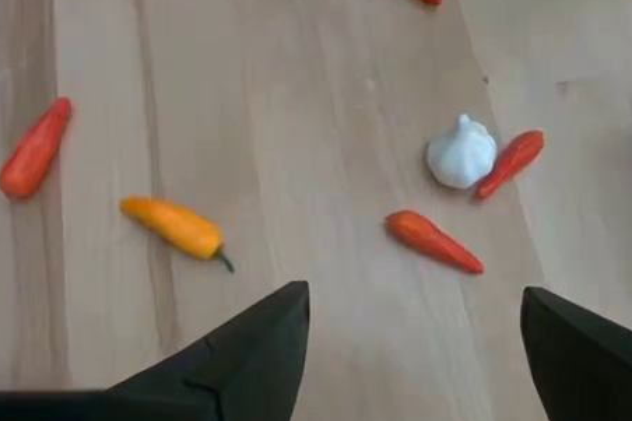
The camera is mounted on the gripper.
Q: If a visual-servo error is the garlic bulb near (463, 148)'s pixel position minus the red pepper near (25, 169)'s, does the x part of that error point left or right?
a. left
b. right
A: b
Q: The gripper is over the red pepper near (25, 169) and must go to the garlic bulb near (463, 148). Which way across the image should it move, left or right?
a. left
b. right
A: b
